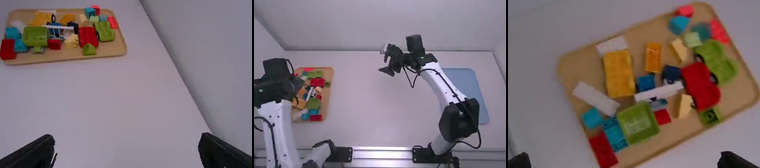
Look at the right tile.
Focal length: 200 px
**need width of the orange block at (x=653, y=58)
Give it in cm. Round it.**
The orange block at (x=653, y=58): about 4 cm.

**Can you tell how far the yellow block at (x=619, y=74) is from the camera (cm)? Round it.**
It's about 39 cm away.

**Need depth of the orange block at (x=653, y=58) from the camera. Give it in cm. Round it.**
It's 41 cm away.

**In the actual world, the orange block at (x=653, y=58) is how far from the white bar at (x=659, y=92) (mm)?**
~77 mm

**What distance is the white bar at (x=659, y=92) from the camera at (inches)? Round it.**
The white bar at (x=659, y=92) sits about 15 in away.

